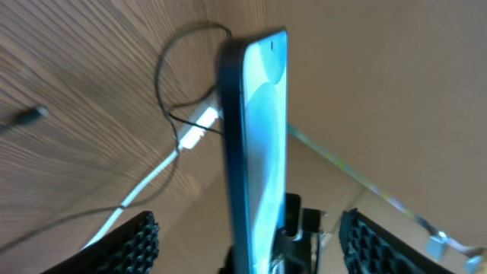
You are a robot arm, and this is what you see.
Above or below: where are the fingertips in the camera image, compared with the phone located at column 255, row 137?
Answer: below
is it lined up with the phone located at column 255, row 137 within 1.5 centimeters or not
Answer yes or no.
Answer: no
